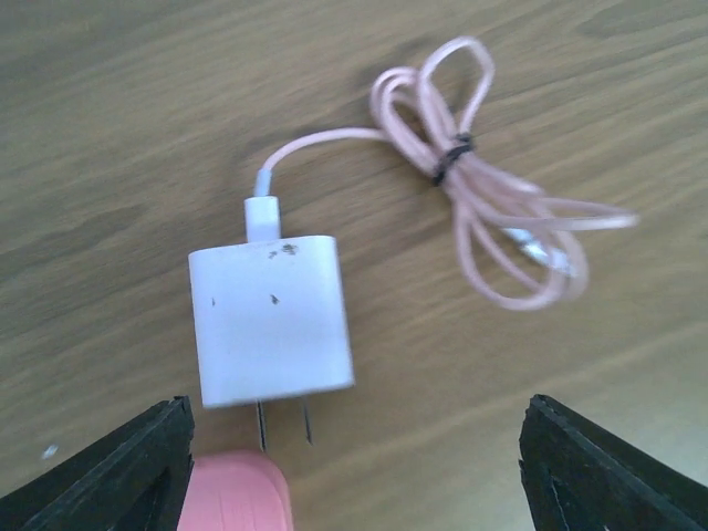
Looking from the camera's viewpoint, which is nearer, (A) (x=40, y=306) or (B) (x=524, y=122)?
(A) (x=40, y=306)

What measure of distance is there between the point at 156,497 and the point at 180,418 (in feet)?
0.05

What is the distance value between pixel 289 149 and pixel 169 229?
0.05 metres

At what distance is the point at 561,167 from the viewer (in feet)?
0.52

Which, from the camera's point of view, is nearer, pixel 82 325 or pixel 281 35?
pixel 82 325

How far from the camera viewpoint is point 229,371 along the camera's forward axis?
4.51 inches

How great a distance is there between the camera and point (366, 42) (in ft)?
0.53

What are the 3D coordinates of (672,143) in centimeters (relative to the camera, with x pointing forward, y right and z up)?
(16.4, 12.2, 4.8)

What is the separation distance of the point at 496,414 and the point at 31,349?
152 millimetres

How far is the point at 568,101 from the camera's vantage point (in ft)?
0.54

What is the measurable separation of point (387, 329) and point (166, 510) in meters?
0.08

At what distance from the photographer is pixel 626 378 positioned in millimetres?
148

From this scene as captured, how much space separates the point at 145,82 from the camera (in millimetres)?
154

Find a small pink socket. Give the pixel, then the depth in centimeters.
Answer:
[227,496], 11.8 centimeters

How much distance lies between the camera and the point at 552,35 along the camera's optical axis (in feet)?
0.55

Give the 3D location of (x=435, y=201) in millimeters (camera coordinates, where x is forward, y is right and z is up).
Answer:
(154, 29, 24)

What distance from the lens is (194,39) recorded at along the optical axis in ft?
0.52

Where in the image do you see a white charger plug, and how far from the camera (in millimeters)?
(271, 321), 118 millimeters

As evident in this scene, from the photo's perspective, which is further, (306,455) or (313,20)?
(313,20)
